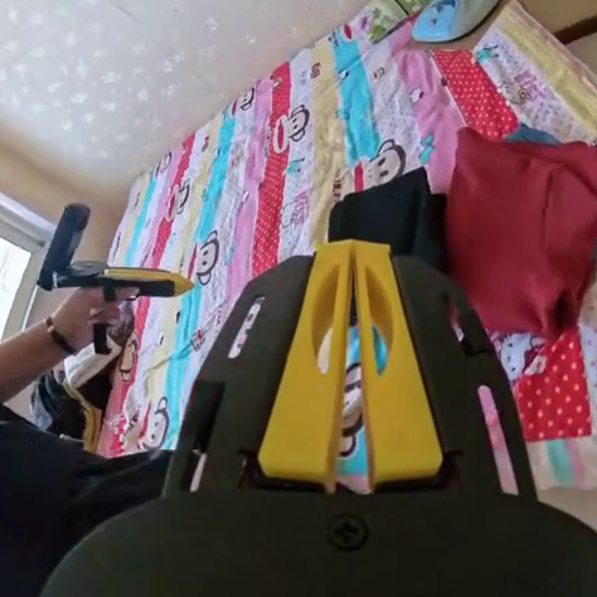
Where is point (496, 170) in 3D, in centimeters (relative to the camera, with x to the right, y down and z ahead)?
(32.0, -20.4, 48.7)

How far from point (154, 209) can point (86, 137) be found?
699mm

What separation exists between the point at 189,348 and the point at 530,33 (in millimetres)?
1239

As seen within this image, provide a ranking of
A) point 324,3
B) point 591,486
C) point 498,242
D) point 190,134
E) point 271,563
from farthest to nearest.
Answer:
point 190,134 > point 324,3 > point 498,242 > point 591,486 > point 271,563

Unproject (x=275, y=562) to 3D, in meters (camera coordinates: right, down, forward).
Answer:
(-0.005, 0.040, 0.046)

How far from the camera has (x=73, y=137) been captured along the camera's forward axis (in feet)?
5.540

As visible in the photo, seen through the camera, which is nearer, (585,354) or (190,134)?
(585,354)

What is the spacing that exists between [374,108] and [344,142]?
0.131 meters

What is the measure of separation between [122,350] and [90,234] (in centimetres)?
122.1

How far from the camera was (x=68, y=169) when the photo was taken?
1899 mm

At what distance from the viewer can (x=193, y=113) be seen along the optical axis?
1.601 meters

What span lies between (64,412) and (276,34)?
1.675m

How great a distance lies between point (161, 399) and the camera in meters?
0.981

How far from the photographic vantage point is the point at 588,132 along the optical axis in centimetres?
43.2

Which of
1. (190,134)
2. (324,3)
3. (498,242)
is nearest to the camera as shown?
(498,242)

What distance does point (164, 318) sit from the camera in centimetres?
114.5

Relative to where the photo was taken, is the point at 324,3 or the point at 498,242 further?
the point at 324,3

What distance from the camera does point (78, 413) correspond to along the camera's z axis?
1138 millimetres

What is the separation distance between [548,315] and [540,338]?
0.195ft

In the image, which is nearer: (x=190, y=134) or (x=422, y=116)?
(x=422, y=116)

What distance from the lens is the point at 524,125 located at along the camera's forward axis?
52.7cm

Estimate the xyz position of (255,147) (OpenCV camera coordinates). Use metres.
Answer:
(-0.169, -0.546, 1.218)

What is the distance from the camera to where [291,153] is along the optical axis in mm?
1044
